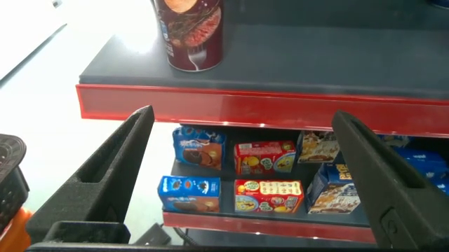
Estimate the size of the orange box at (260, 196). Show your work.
Real size ≈ 14.5 cm
Edges: (235, 196), (303, 196)
Apparent size = 303 - 235 = 68 px
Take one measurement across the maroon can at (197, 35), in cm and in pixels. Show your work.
Real size ≈ 6.0 cm
Edges: (163, 35), (222, 35)
Apparent size = 222 - 163 = 59 px
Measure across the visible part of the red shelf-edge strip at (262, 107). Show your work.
Real size ≈ 3.8 cm
Edges: (261, 126), (263, 92)
Apparent size = sqrt((263 - 261)^2 + (126 - 92)^2) = 34 px
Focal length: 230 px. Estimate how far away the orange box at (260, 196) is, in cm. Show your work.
Depth = focal length * real size / apparent size = 230 * 14.5 / 68 = 49.0 cm
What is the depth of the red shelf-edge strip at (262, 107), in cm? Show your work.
Depth = focal length * real size / apparent size = 230 * 3.8 / 34 = 25.7 cm
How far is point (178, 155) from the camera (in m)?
0.611
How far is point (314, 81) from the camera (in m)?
0.238
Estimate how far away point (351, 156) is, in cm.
10.8
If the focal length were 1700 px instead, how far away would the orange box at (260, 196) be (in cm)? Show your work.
Depth = focal length * real size / apparent size = 1700 * 14.5 / 68 = 362.5 cm
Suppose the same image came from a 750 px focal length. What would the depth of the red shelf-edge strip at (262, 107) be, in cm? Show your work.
Depth = focal length * real size / apparent size = 750 * 3.8 / 34 = 83.8 cm
